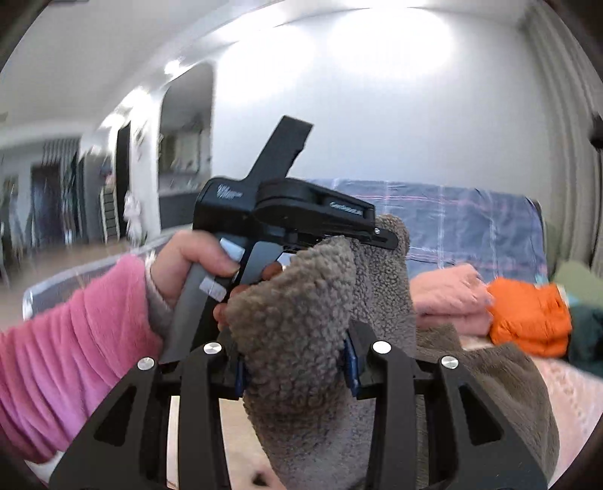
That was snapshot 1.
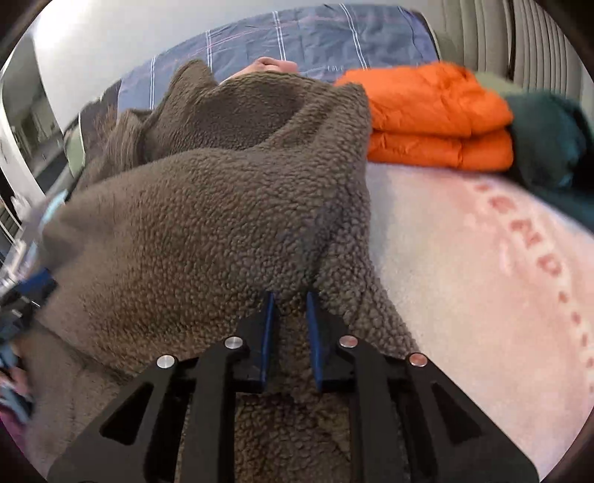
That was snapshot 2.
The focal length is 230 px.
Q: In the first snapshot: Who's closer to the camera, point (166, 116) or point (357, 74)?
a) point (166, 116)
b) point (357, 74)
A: b) point (357, 74)
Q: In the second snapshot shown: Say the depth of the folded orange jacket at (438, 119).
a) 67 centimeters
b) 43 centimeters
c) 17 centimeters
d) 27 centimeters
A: c) 17 centimeters
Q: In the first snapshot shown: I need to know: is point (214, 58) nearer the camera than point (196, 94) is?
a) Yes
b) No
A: a) Yes
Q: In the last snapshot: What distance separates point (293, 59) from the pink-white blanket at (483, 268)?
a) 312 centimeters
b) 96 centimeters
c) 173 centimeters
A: b) 96 centimeters
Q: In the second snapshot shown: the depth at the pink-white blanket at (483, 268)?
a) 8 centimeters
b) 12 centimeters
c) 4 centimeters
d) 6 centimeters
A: b) 12 centimeters
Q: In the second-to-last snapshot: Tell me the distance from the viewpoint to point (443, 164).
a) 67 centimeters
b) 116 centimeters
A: b) 116 centimeters
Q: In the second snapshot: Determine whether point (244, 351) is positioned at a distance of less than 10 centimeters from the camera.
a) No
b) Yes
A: b) Yes
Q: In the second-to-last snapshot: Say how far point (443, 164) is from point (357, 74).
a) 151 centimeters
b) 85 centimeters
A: b) 85 centimeters
